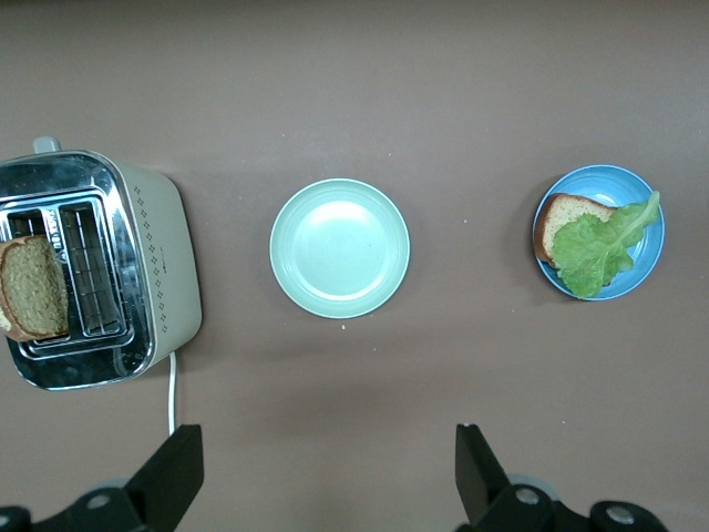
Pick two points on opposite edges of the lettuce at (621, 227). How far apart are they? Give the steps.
Actual span ≈ 17.1 cm
Opposite edges: (558, 276), (659, 199)
Span in the image = sqrt((659 - 558)^2 + (276 - 199)^2) = 127 px
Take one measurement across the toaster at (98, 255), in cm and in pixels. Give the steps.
Actual span ≈ 24.2 cm
Opposite edges: (91, 151), (108, 382)
Span in the image = sqrt((108 - 91)^2 + (382 - 151)^2) = 232 px
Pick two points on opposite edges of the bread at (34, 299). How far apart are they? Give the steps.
Actual span ≈ 10.5 cm
Opposite edges: (34, 236), (34, 339)
Span in the image = 339 - 236 = 103 px
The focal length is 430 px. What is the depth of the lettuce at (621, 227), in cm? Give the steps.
Depth = focal length * actual span / span in the image = 430 * 17.1 / 127 = 57.9 cm
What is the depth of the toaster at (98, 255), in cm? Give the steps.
Depth = focal length * actual span / span in the image = 430 * 24.2 / 232 = 44.9 cm
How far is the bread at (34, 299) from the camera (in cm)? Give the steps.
Depth = focal length * actual span / span in the image = 430 * 10.5 / 103 = 43.8 cm
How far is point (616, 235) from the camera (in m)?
0.60
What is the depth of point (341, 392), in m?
0.65
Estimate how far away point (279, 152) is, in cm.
61.8
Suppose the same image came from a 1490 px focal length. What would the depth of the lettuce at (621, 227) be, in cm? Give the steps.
Depth = focal length * actual span / span in the image = 1490 * 17.1 / 127 = 200.6 cm
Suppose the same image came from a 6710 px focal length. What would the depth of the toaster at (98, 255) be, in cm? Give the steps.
Depth = focal length * actual span / span in the image = 6710 * 24.2 / 232 = 699.9 cm
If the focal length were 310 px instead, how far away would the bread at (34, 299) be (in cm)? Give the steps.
Depth = focal length * actual span / span in the image = 310 * 10.5 / 103 = 31.6 cm
